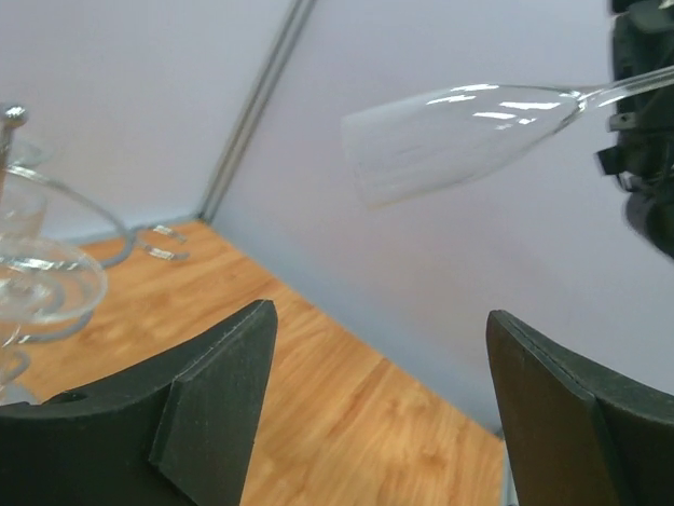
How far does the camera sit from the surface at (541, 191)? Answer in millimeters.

The camera is separated from the surface at (541, 191) by 747 millimeters.

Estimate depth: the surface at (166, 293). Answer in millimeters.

From where the picture was taken, the surface at (166, 293) is about 706 millimeters away.

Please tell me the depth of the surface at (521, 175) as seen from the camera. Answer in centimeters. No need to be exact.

The surface at (521, 175) lies at roughly 75 centimeters from the camera.

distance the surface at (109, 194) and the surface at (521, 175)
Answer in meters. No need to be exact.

The estimated distance from the surface at (521, 175) to the surface at (109, 194) is 0.66 meters.

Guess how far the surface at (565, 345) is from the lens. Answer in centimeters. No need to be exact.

In this image, the depth of the surface at (565, 345) is roughly 78 centimeters.

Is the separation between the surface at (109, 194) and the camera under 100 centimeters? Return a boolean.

true

